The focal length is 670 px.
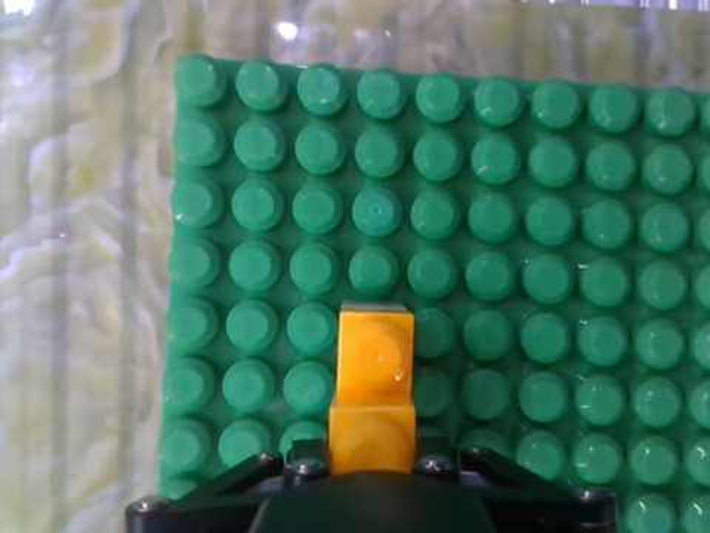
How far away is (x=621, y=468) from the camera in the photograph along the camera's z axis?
14.30 inches

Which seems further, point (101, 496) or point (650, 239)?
point (101, 496)

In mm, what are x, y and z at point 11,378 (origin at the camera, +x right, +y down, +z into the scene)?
(-206, 67, 412)

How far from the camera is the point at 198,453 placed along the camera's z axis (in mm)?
355

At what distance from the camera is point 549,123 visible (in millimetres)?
358

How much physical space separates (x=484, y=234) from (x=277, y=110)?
13.0cm

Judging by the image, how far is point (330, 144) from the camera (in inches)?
13.95

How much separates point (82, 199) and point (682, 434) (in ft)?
1.228

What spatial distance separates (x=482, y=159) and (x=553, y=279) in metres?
0.075

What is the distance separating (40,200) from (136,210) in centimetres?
5.6

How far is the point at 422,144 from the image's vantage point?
35.5 cm

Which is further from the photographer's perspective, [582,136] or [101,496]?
[101,496]

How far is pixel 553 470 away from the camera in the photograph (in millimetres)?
358

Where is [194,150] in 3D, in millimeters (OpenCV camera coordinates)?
(-85, -61, 357)

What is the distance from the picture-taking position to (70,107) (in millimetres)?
410

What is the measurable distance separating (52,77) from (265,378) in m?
0.225

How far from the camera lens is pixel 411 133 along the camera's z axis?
36.1cm

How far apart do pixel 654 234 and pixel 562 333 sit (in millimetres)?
75

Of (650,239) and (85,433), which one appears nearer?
(650,239)

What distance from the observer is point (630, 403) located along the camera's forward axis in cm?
36.5

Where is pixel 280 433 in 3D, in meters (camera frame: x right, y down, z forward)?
(-0.040, 0.089, 0.359)
